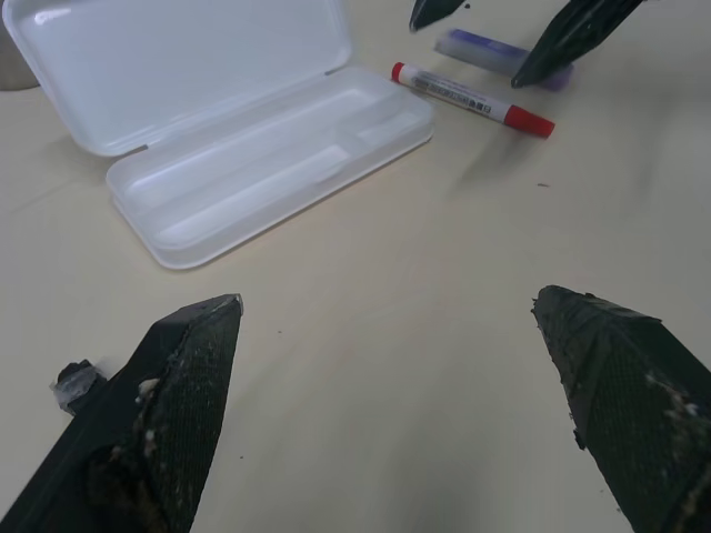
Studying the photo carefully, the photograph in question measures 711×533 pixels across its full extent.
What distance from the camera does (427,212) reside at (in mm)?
247

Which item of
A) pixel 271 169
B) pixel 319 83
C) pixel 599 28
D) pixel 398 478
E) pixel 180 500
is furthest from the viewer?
pixel 319 83

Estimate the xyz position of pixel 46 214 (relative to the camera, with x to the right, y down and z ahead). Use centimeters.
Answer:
(-17.8, -3.2, 24.9)

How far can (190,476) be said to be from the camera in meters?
0.069

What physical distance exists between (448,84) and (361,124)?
77 mm

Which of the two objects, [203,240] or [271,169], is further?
[271,169]

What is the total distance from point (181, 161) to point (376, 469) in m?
0.217

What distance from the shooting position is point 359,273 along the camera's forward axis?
21.9 centimetres

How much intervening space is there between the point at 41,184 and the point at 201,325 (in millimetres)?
257

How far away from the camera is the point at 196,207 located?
0.820 ft

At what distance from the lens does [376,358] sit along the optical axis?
0.622 ft

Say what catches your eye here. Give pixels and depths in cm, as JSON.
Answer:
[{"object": "red marker", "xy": [473, 100], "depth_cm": 31.5}, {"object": "purple marker", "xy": [489, 53], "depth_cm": 35.7}, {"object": "pencil case", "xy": [243, 143], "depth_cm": 28.8}]

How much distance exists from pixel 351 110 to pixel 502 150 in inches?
4.31

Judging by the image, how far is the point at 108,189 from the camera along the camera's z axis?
0.261 meters

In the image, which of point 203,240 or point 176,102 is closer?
point 203,240

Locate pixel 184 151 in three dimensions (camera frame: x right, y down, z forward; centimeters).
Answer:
(-11.0, -7.6, 28.0)

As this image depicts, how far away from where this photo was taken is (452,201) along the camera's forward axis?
254 millimetres

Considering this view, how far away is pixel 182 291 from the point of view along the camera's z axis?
0.710 ft
